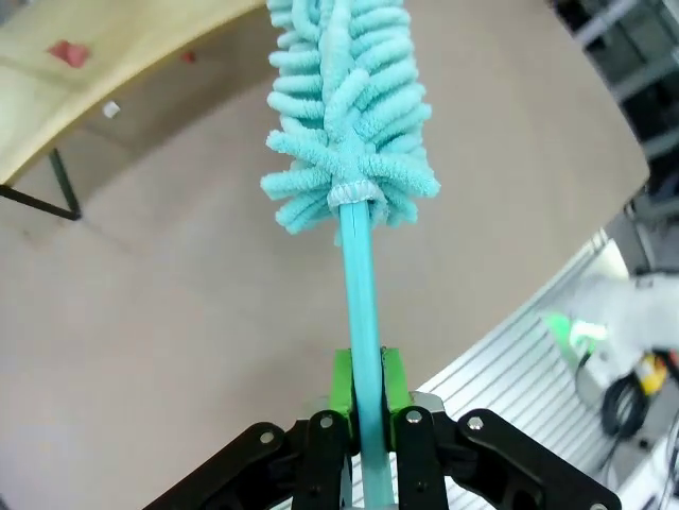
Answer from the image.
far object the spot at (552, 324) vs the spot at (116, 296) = the spot at (552, 324)
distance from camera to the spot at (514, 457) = 8.4cm
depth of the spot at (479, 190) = 46.6cm
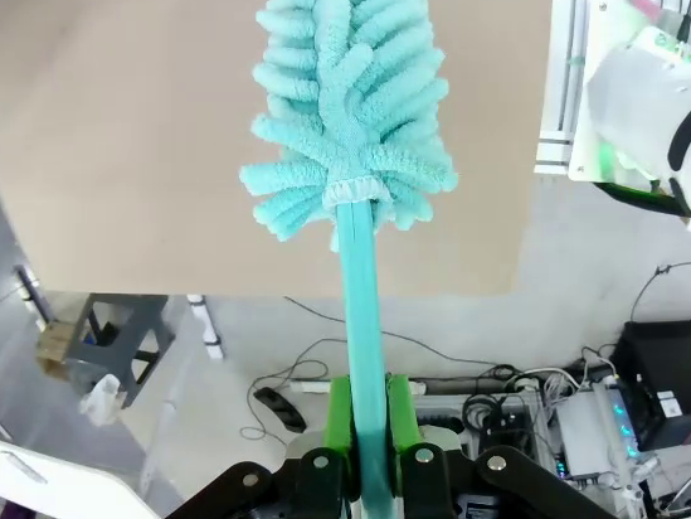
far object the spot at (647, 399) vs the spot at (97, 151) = the spot at (647, 399)
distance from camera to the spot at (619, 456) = 149.6cm
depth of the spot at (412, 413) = 12.1cm
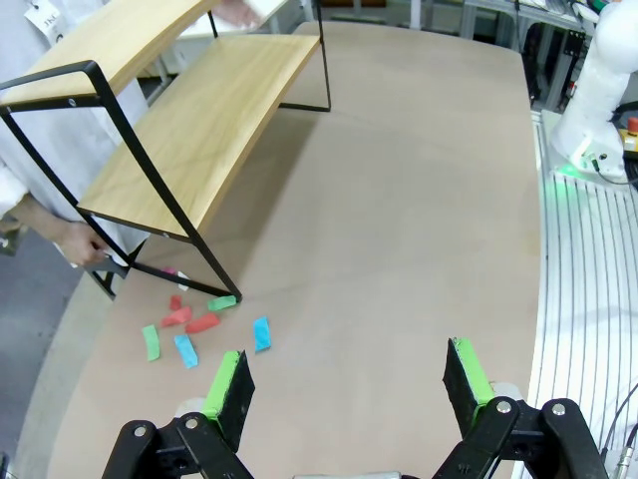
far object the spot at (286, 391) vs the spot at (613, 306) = the spot at (613, 306)
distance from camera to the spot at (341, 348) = 43.3cm
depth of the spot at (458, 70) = 71.3cm
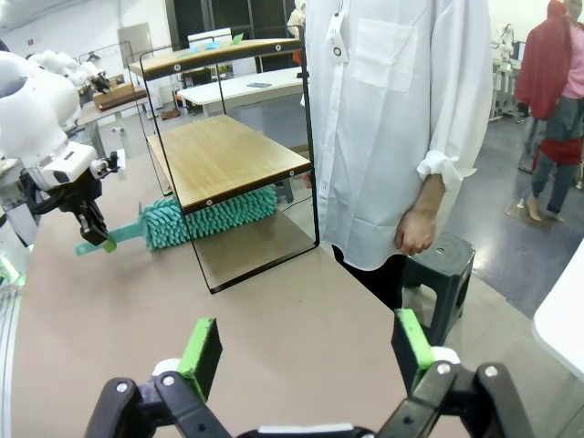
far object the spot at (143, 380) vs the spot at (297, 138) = the spot at (297, 138)
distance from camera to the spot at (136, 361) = 40.4cm
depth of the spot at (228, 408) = 34.5cm
